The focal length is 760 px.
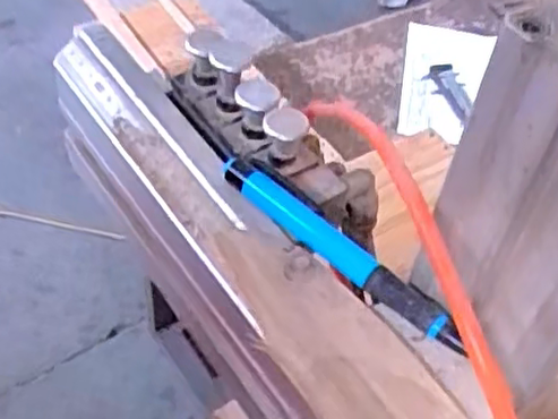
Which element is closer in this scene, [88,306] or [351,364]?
[351,364]

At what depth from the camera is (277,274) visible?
0.292 metres

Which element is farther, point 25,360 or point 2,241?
point 2,241

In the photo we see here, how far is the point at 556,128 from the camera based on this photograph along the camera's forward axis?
8.55 inches

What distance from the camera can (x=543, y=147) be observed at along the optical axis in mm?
225

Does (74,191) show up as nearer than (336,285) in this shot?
No

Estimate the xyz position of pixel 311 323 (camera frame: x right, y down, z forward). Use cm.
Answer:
(1.2, 4.2, 28.0)

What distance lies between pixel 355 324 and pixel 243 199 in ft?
0.233

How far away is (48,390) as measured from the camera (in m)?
1.495

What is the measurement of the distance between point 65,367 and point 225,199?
1290 mm

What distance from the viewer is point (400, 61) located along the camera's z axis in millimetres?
1349

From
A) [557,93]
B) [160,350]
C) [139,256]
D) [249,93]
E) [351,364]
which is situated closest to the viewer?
[557,93]

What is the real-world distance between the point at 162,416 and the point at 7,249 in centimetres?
50.7

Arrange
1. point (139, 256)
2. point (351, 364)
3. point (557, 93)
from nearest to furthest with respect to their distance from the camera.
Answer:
point (557, 93) → point (351, 364) → point (139, 256)

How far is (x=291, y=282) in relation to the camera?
0.953 feet

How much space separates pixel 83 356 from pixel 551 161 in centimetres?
141.8

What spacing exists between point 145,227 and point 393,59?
107.1 centimetres

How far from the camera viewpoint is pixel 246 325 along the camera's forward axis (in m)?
0.294

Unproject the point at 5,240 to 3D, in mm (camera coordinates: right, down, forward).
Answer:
(-598, 68, 1665)

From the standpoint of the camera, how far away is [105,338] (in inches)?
60.45

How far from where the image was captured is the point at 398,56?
1.344 metres

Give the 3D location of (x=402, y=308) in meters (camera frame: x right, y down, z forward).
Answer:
(0.046, 0.037, 0.286)
